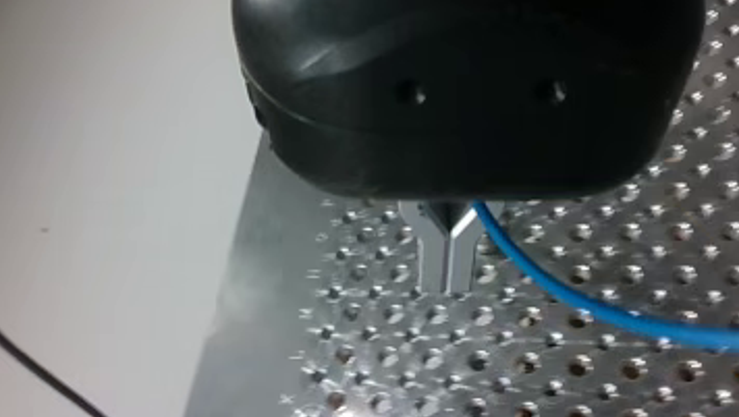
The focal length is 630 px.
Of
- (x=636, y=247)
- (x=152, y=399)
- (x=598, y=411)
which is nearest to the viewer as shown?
(x=598, y=411)

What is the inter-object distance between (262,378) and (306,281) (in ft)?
0.163

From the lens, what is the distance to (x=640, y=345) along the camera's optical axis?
24.6 centimetres

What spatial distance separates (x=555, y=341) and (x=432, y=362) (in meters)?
0.053

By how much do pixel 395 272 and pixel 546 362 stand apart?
3.16 inches

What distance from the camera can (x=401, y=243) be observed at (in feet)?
0.984

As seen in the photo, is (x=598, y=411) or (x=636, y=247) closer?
(x=598, y=411)

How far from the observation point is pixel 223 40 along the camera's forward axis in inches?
16.79

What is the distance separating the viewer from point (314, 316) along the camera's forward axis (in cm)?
29.5

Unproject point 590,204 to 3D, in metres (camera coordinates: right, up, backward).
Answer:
(0.100, 0.002, -0.281)

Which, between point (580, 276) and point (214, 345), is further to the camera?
point (214, 345)

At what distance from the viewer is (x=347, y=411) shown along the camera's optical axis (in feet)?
0.878

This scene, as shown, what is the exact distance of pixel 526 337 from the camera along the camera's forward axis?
10.24 inches

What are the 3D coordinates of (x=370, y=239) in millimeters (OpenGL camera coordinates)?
(1, -15, -306)

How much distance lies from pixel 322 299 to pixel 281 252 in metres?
0.036

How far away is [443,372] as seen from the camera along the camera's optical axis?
0.264 m

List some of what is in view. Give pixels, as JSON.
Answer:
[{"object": "blue cable", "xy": [592, 310]}]

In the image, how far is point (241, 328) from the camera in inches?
11.87
